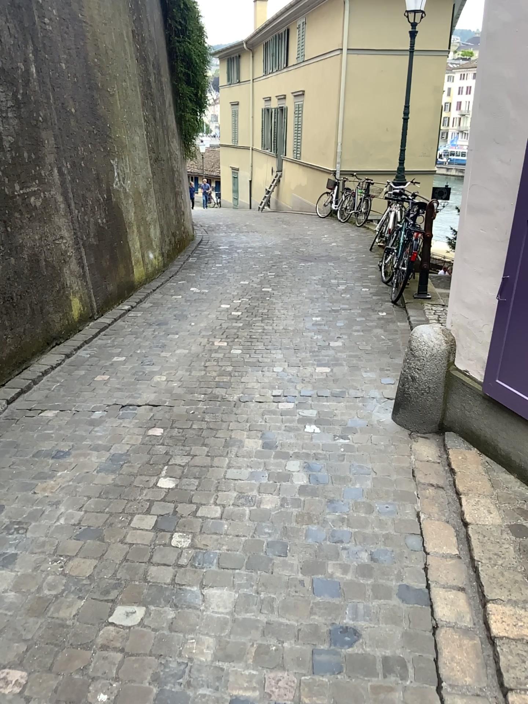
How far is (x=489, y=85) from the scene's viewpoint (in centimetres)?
261

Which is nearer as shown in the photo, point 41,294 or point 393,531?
point 393,531

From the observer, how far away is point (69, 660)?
177 centimetres

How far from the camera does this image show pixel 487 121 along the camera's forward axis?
8.73 ft

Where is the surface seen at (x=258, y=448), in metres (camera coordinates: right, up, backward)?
(-0.02, -0.54, -3.03)

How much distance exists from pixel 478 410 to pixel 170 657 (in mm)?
1848

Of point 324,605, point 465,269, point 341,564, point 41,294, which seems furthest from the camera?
point 41,294

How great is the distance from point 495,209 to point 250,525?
1758mm

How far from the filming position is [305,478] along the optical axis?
2744mm

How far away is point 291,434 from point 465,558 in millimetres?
1197

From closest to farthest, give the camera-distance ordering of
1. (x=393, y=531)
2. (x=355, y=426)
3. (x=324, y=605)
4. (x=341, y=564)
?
(x=324, y=605) < (x=341, y=564) < (x=393, y=531) < (x=355, y=426)

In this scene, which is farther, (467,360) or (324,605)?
(467,360)

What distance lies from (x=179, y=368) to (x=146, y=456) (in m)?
1.26

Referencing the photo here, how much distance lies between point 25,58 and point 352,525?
3.93 meters

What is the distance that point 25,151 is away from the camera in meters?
4.15

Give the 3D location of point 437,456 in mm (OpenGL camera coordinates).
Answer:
(869, -559, -2920)

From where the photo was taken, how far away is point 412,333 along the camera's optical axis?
3.21m

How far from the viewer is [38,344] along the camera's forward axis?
430 centimetres

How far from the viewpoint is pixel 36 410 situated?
139 inches

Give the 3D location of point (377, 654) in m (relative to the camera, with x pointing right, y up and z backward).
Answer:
(0.35, -0.95, -1.79)

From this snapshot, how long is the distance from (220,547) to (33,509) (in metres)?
0.86

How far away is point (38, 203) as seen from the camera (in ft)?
14.1
